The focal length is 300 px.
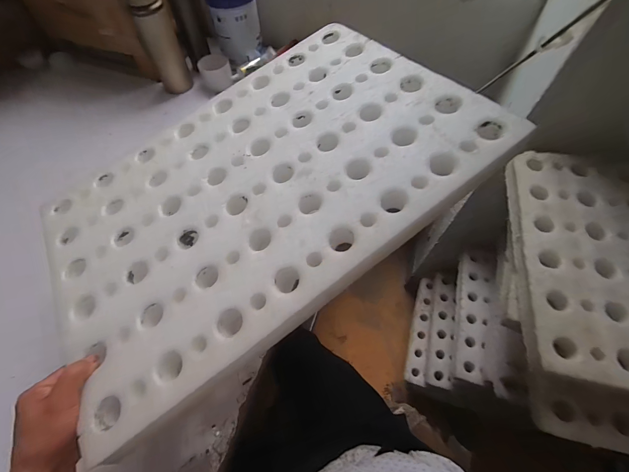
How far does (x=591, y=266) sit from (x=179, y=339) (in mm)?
552

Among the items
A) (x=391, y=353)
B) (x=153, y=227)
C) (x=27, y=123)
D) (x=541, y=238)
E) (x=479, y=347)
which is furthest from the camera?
(x=391, y=353)

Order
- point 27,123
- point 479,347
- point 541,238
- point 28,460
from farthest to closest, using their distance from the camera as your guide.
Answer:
point 27,123
point 479,347
point 541,238
point 28,460

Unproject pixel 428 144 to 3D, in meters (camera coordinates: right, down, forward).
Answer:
(0.129, -0.105, 0.341)

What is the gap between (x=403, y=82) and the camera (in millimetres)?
402

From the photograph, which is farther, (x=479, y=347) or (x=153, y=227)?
(x=479, y=347)

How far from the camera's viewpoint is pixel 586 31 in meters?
0.447

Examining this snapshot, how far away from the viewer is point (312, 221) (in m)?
0.326

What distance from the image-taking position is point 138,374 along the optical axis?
0.290m

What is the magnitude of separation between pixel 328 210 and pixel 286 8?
2.678 feet

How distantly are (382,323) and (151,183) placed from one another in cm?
113.6

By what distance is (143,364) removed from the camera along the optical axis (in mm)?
293

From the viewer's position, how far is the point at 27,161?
833 mm

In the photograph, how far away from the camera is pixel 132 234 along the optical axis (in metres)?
0.380

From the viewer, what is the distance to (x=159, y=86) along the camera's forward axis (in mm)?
837

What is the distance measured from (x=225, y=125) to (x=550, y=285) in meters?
0.517

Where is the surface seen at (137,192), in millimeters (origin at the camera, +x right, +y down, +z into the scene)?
(-248, -61, 411)

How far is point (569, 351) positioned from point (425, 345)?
2.281 feet

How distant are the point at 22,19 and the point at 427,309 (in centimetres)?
156.3

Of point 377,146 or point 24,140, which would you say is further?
point 24,140

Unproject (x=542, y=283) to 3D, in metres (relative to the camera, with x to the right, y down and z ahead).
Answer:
(0.321, 0.066, 0.426)

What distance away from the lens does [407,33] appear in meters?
0.759

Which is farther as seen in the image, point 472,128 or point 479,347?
point 479,347
